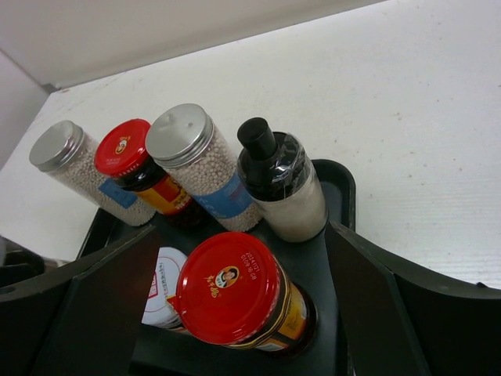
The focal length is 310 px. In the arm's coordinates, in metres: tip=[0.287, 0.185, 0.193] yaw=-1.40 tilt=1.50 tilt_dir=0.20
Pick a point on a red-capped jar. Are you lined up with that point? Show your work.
Red-capped jar: pixel (122, 160)
Spot straight below the gripper: (269, 261)
Gap right in the picture ≈ -0.133 m
Gap up in the picture ≈ 0.114 m
Picture right, in the arm's axes = (cos(yaw), sin(yaw)) = (cos(-1.40), sin(-1.40)) = (0.170, -0.985)
Picture up, in the arm's axes = (-sin(yaw), cos(yaw)) = (0.985, 0.170)
Move = gap right × picture right + gap up × picture up = -0.133 × (0.170, -0.985) + 0.114 × (0.985, 0.170) = (0.090, 0.150) m
Target = tip + move = (0.287, 0.185) + (0.090, 0.150) = (0.377, 0.335) m
Length of the move = √(0.090² + 0.150²) = 0.175 m
Lined up (within 0.02 m)? 0.175 ≥ 0.02, so no
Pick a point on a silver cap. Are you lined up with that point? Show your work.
Silver cap: pixel (56, 146)
Spot straight below the gripper: (269, 261)
Gap right in the picture ≈ -0.208 m
Gap up in the picture ≈ 0.143 m
Picture right, in the arm's axes = (cos(yaw), sin(yaw)) = (cos(-1.40), sin(-1.40)) = (0.170, -0.985)
Picture up, in the arm's axes = (-sin(yaw), cos(yaw)) = (0.985, 0.170)
Move = gap right × picture right + gap up × picture up = -0.208 × (0.170, -0.985) + 0.143 × (0.985, 0.170) = (0.105, 0.229) m
Target = tip + move = (0.287, 0.185) + (0.105, 0.229) = (0.392, 0.414) m
Length of the move = √(0.105² + 0.229²) = 0.252 m
Lined up (within 0.02 m)? 0.252 ≥ 0.02, so no
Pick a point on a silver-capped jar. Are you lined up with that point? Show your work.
Silver-capped jar: pixel (185, 142)
Spot straight below the gripper: (269, 261)
Gap right in the picture ≈ -0.057 m
Gap up in the picture ≈ 0.098 m
Picture right, in the arm's axes = (cos(yaw), sin(yaw)) = (cos(-1.40), sin(-1.40)) = (0.170, -0.985)
Picture up, in the arm's axes = (-sin(yaw), cos(yaw)) = (0.985, 0.170)
Move = gap right × picture right + gap up × picture up = -0.057 × (0.170, -0.985) + 0.098 × (0.985, 0.170) = (0.087, 0.073) m
Target = tip + move = (0.287, 0.185) + (0.087, 0.073) = (0.374, 0.258) m
Length of the move = √(0.087² + 0.073²) = 0.114 m
Lined up (within 0.02 m)? 0.114 ≥ 0.02, so no
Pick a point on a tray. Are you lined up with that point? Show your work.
Tray: pixel (162, 352)
Spot straight below the gripper: (269, 261)
Gap right in the picture ≈ -0.163 m
Gap up in the picture ≈ -0.023 m
Picture right, in the arm's axes = (cos(yaw), sin(yaw)) = (cos(-1.40), sin(-1.40)) = (0.170, -0.985)
Picture up, in the arm's axes = (-sin(yaw), cos(yaw)) = (0.985, 0.170)
Move = gap right × picture right + gap up × picture up = -0.163 × (0.170, -0.985) + (-0.023) × (0.985, 0.170) = (-0.050, 0.157) m
Target = tip + move = (0.287, 0.185) + (-0.050, 0.157) = (0.237, 0.342) m
Length of the move = √((-0.050)² + 0.157²) = 0.165 m
Lined up (within 0.02 m)? 0.165 ≥ 0.02, so no
